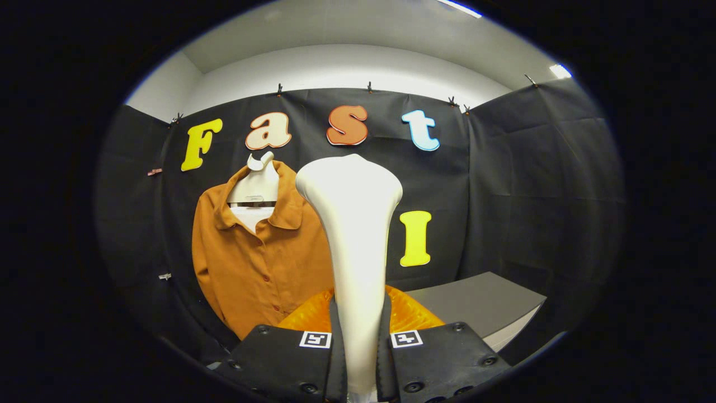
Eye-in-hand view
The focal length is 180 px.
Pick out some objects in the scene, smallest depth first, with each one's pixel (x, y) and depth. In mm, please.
- brown jacket: [249, 280]; 340 mm
- white clothes hanger: [261, 184]; 378 mm
- yellow letter: [271, 129]; 729 mm
- orange letter: [347, 128]; 800 mm
- blue and white letter: [418, 123]; 852 mm
- yellow letter: [415, 223]; 868 mm

